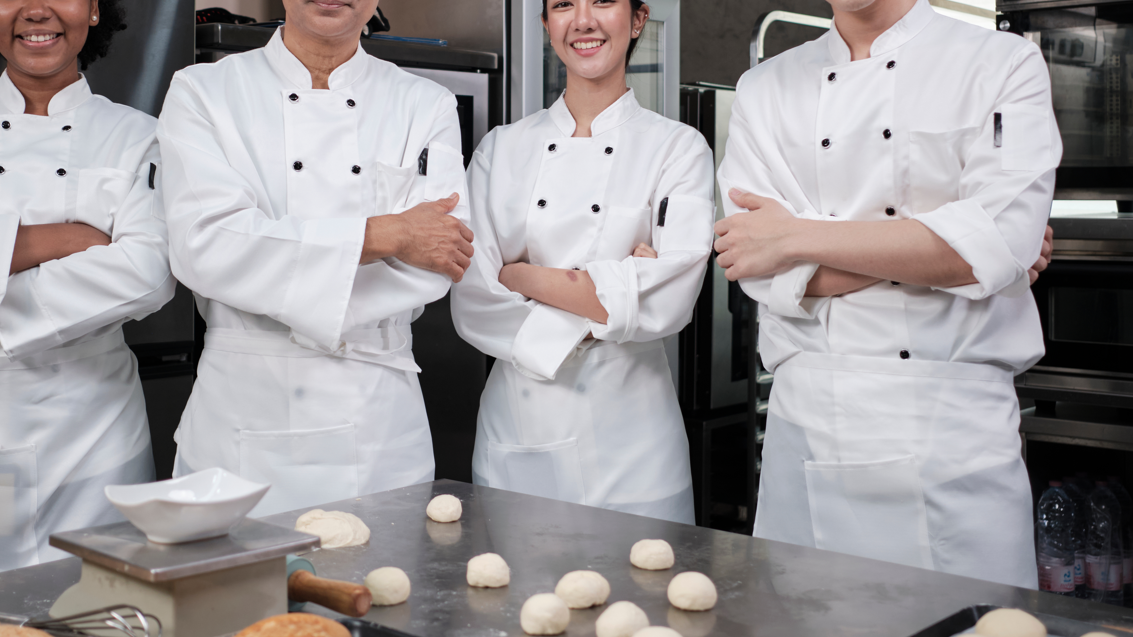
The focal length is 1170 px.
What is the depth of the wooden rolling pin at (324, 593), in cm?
117.5
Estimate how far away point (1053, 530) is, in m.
2.639
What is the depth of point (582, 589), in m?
1.215
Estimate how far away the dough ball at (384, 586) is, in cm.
123.1
